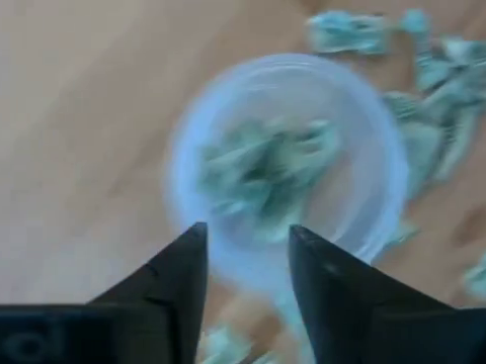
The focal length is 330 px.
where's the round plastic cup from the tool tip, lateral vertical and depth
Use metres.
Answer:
The hand-frame displacement from the fingertips to the round plastic cup is 0.040 metres to the right, 0.042 metres up and 0.145 metres forward.
